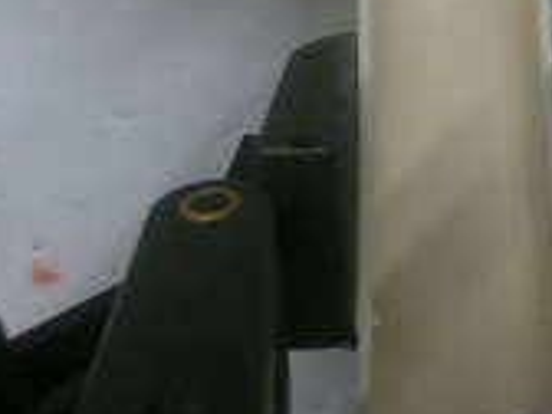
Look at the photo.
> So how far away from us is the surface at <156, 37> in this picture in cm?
12.1 centimetres
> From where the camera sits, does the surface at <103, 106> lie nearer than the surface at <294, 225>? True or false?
false
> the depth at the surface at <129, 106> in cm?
12.1 centimetres
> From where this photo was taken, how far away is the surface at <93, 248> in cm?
12.1 centimetres
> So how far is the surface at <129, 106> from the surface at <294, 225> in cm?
5.4 centimetres
